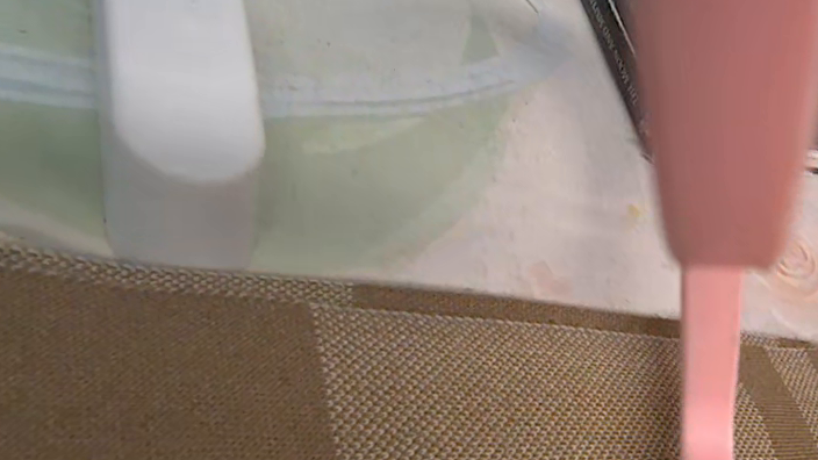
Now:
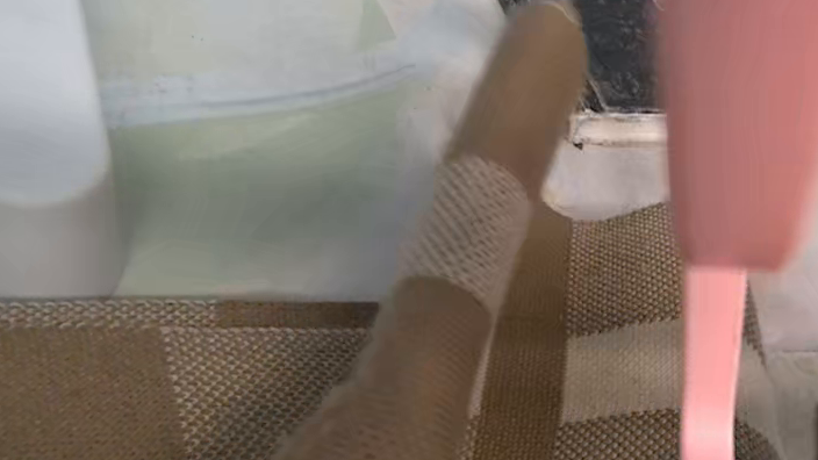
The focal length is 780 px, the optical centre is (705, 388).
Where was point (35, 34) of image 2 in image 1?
[205, 27]
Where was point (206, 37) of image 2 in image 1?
[332, 42]
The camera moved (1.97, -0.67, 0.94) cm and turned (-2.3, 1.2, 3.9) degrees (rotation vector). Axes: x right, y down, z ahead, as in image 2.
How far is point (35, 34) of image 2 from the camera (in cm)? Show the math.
Same point in image 1: (205, 27)
Lens distortion: small, but non-square pixels can throw off triangulation
Depth by eye ≈ 18.2 cm
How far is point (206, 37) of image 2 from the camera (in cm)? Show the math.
Same point in image 1: (332, 42)
Lens distortion: small, but non-square pixels can throw off triangulation
Depth by eye ≈ 25.6 cm
